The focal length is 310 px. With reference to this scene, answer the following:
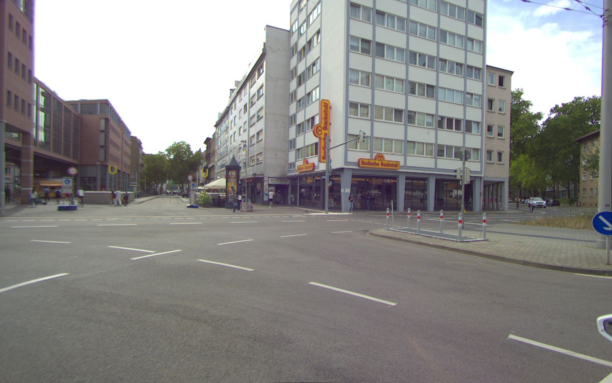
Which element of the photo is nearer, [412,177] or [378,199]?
[378,199]

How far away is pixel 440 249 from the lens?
1004cm

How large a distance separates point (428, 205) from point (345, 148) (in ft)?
36.8

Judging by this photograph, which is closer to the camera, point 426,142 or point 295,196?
point 426,142

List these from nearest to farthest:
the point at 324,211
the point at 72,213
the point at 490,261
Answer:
the point at 490,261, the point at 72,213, the point at 324,211

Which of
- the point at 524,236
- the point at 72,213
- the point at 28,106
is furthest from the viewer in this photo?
the point at 28,106

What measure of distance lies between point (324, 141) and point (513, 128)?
5759cm

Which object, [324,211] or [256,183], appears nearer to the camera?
[324,211]

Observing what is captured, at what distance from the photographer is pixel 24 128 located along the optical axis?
30.1 meters

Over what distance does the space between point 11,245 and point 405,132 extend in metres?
28.9

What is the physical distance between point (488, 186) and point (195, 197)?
42.7m

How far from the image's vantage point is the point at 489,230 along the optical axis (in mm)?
15524

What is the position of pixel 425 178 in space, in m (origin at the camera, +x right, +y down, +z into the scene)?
(12.04, -1.51, 32.36)

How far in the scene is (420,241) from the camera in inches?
439

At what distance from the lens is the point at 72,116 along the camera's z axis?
67048mm

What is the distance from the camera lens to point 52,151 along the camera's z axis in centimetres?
5310

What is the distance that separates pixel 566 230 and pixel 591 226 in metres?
9.00

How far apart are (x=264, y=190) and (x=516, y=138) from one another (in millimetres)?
57382

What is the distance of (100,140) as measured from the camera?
221ft

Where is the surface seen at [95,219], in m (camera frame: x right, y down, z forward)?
(-11.30, 1.30, 16.64)

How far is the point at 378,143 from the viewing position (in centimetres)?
2929

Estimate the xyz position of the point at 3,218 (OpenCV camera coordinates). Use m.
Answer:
(-15.46, 1.22, 15.94)

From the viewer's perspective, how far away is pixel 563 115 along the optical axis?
6652 centimetres
